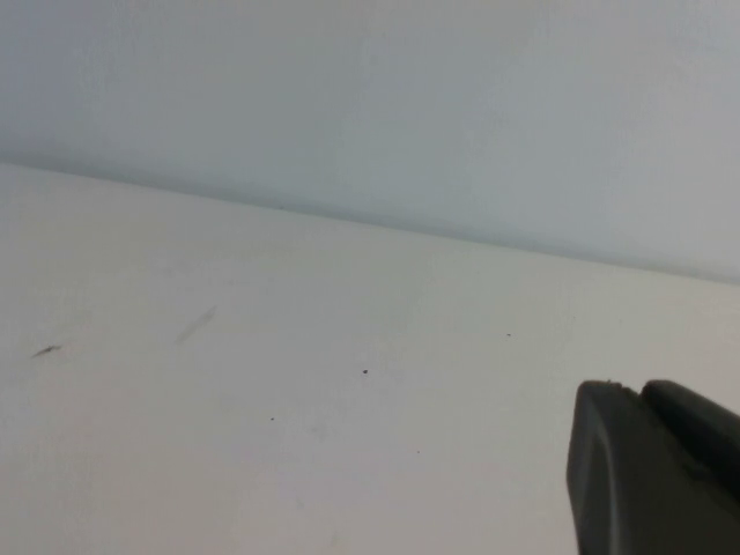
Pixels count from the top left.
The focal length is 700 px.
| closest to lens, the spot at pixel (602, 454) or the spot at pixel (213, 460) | spot at pixel (602, 454) |
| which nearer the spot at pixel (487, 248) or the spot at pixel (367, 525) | spot at pixel (367, 525) |
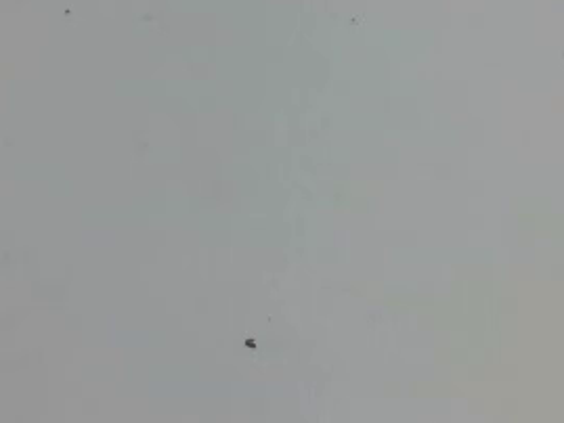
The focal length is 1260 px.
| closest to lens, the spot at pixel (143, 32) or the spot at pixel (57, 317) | spot at pixel (57, 317) |
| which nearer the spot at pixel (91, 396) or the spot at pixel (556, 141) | spot at pixel (91, 396) |
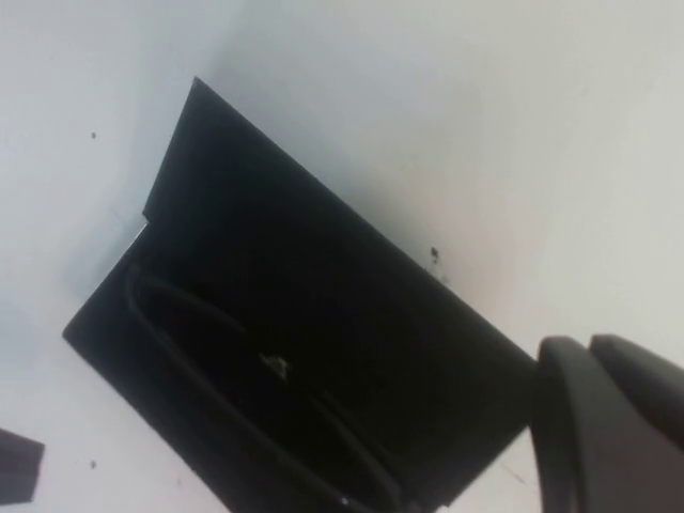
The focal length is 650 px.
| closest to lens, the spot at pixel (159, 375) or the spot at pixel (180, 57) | spot at pixel (159, 375) |
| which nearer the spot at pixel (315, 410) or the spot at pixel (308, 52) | spot at pixel (315, 410) |
